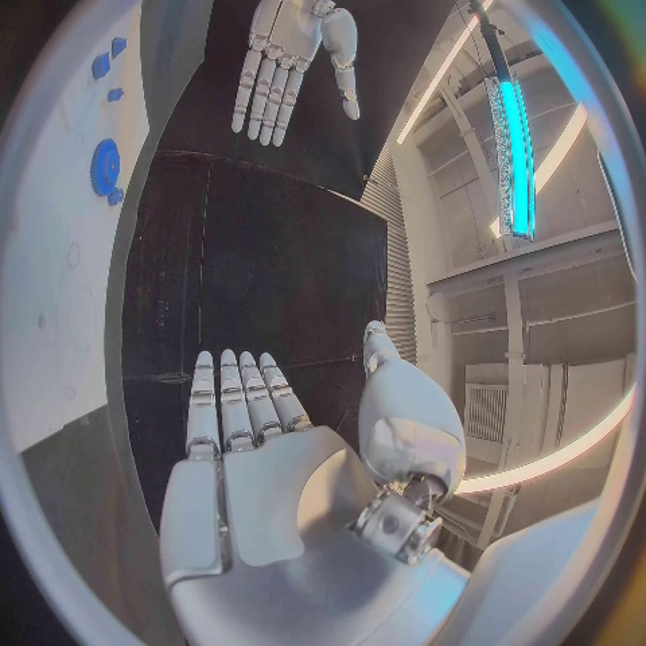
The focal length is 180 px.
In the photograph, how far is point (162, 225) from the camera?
1.874 feet

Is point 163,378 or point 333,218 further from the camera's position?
point 333,218

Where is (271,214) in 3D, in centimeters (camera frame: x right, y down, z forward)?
(-22.0, -41.8, 80.7)

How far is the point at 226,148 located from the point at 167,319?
682 mm

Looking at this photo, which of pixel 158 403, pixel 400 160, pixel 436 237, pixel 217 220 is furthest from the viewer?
pixel 436 237

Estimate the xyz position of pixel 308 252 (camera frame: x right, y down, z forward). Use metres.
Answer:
(-0.040, -0.289, 0.911)

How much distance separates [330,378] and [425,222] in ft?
6.07

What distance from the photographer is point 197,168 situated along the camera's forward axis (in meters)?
0.62

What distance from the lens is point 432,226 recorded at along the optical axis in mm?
1850

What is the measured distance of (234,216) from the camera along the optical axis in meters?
0.73

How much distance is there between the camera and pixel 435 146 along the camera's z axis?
1.79 m

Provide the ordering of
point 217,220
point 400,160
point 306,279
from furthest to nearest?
point 400,160 → point 306,279 → point 217,220

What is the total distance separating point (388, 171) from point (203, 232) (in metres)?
1.60

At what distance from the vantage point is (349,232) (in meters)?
1.04

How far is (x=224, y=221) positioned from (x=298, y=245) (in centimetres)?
37.0

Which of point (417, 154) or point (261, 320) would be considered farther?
point (417, 154)

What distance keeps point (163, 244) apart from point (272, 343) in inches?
24.25

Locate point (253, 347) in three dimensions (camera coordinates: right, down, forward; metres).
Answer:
(-0.283, 0.092, 0.786)

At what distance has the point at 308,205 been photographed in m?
0.91

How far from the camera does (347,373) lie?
101.7cm

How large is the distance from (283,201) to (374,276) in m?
0.68

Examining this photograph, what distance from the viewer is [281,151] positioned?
0.76m

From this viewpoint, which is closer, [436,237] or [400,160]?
[400,160]
